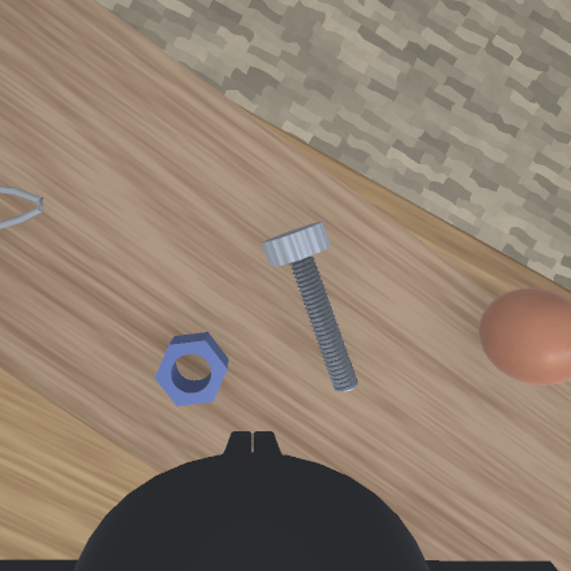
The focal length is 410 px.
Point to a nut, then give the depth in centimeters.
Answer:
[186,386], 26.1 centimeters

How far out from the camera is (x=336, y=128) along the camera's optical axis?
90.7 cm

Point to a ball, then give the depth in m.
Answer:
[536, 336], 0.236 m

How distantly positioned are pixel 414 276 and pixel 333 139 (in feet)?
2.328

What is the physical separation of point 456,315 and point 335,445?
11.9 centimetres

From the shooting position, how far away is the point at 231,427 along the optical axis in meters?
0.280

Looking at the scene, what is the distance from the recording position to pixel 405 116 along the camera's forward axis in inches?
36.19

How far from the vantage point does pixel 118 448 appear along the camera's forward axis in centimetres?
27.4

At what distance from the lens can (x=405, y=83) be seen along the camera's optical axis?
2.981 feet

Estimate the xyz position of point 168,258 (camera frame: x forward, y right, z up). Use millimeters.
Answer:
(259, -75, 18)

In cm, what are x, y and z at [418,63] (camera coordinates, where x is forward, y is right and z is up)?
(90.5, 29.6, 49.6)

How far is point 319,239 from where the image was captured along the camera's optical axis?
0.234 meters

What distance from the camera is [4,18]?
227 millimetres

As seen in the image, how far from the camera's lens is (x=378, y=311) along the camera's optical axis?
10.98 inches

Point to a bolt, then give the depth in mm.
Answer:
(315, 296), 247 mm
